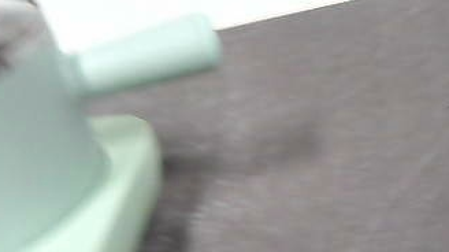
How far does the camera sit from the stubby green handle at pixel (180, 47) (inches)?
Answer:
The camera is separated from the stubby green handle at pixel (180, 47) by 12.8 in.
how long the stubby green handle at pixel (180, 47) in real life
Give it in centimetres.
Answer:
The actual length of the stubby green handle at pixel (180, 47) is close to 7.7 cm.
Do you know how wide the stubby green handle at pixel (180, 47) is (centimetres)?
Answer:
Edge to edge, the stubby green handle at pixel (180, 47) spans 2.7 cm.
